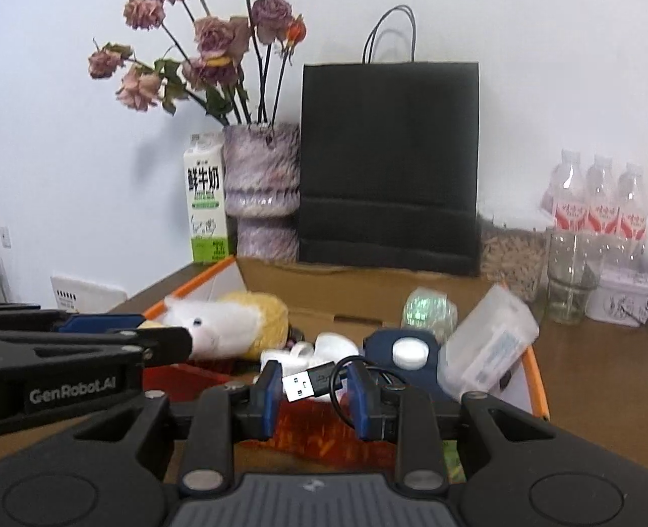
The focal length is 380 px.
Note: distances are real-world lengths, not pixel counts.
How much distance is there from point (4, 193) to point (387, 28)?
145.1cm

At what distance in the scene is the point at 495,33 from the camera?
46.8 cm

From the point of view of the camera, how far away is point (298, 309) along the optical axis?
0.47m

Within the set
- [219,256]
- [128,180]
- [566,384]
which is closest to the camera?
[566,384]

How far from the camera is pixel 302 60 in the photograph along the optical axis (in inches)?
23.03

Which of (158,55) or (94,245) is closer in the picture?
(158,55)

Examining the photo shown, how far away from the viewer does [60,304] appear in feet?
3.53

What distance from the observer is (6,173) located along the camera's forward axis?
1.01 metres

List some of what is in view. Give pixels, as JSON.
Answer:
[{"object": "USB cable", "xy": [314, 380]}]

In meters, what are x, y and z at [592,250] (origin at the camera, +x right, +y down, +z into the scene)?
(0.392, -0.024, 0.447)

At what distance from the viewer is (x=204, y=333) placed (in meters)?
0.28

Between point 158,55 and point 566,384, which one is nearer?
point 566,384

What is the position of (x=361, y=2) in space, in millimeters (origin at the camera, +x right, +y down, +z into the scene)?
(65, -440, 520)

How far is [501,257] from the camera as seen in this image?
48.3 centimetres

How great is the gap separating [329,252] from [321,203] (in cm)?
7.4

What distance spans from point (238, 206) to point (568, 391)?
514 mm

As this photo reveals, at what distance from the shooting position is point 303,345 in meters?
0.35

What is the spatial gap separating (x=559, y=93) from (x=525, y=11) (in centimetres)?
14.5
